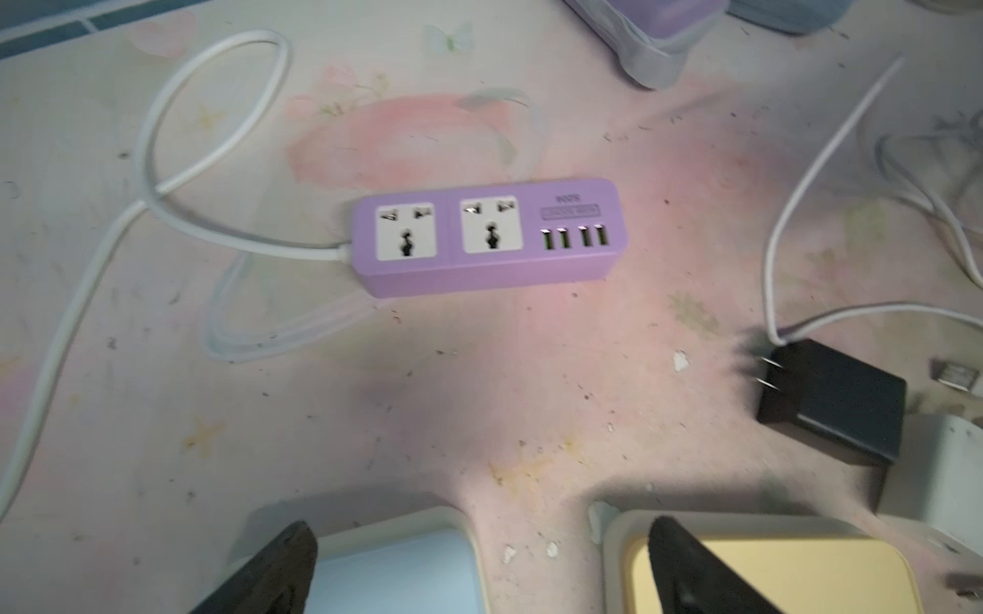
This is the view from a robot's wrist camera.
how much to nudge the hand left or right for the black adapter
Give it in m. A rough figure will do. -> 0.18 right
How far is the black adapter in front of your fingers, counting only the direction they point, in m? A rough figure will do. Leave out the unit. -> 0.08
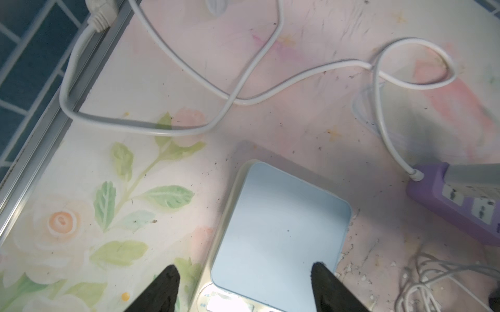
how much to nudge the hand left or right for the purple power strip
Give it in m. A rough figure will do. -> 0.26 right
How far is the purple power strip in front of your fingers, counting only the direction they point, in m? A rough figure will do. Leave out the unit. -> 0.11
